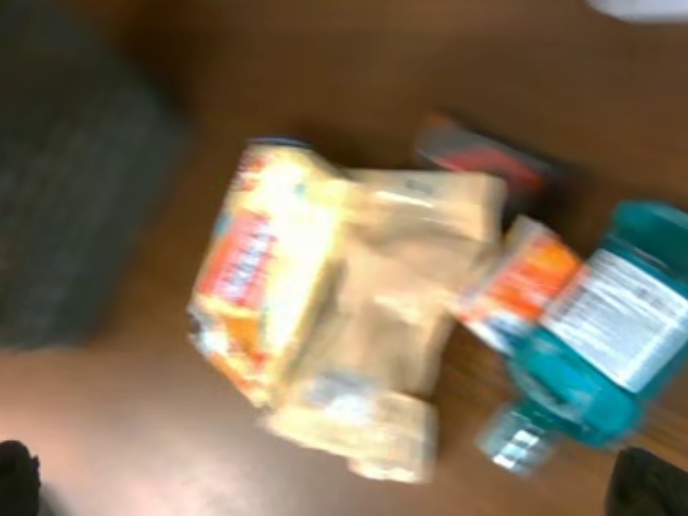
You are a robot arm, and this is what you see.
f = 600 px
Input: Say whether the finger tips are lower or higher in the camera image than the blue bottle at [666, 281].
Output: Lower.
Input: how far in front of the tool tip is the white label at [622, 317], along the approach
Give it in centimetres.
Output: About 21.3 centimetres.
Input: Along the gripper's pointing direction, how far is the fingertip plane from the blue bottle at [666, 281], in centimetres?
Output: About 21.6 centimetres.
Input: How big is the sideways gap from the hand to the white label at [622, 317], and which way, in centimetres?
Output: Right by 16.5 centimetres.
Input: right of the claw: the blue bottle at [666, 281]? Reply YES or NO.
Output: YES.
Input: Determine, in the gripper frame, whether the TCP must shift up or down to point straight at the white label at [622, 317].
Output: Down.
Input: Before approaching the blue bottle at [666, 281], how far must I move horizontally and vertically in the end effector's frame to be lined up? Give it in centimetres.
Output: Right by 18.5 centimetres, down by 7.3 centimetres.
